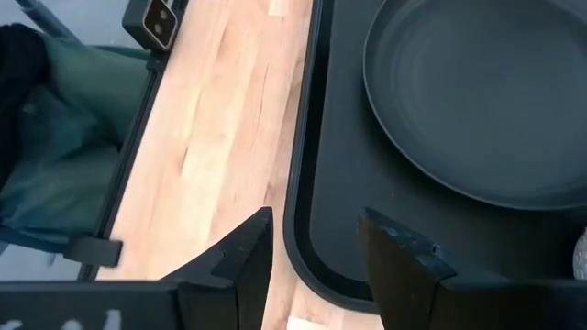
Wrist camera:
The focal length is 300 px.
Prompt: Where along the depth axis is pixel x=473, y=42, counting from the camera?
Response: It's 28.6 cm away.

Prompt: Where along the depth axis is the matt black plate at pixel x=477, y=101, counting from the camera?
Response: It's 27.3 cm away.

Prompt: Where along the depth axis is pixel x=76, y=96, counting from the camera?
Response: It's 56.7 cm away.

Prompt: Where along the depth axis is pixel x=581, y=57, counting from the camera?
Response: It's 26.9 cm away.

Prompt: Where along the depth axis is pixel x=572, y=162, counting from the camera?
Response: It's 24.8 cm away.

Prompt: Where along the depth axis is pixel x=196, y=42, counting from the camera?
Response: It's 33.9 cm away.

